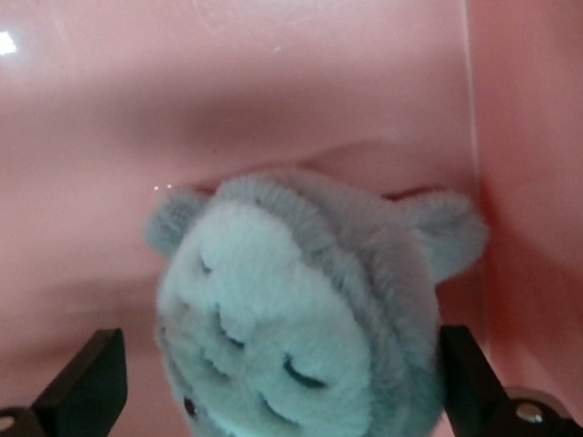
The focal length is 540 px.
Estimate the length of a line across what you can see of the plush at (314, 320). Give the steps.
True span ≈ 7.5 cm
Endpoints: (159, 320), (438, 320)
Span in the image = 438 - 159 = 279 px
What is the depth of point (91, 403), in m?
0.127
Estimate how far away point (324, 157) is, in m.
0.184
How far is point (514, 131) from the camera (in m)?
0.146
